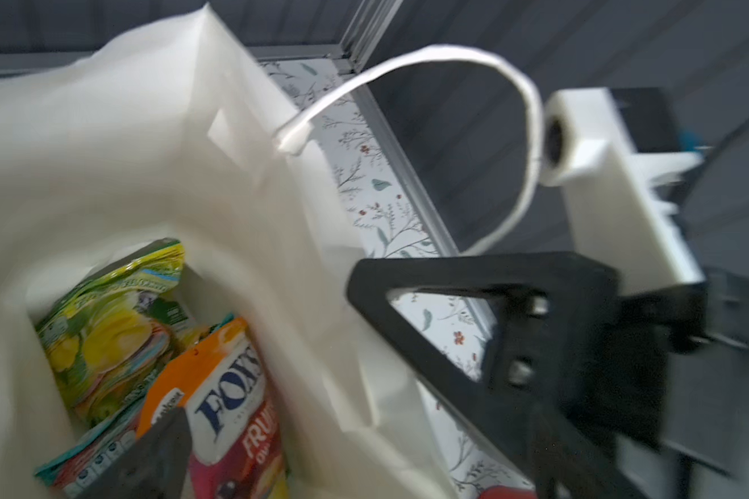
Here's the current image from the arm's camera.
**Question:** Shift the hand to face the teal-edged packet at pixel (x=78, y=459): how much over and up or down, in mm? Answer in JSON. Count right and up as positive.
**Answer:** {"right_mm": -148, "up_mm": -115}

**Question:** In this picture, the green-and-yellow packet at pixel (x=113, y=323) is left of the gripper or right? Answer in JSON.
**Answer:** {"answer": "left"}

**Question:** Determine the axial distance between the fingertips and the green-and-yellow packet at pixel (x=113, y=323). (in mm) Answer in JSON.
**Answer:** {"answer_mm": 145}

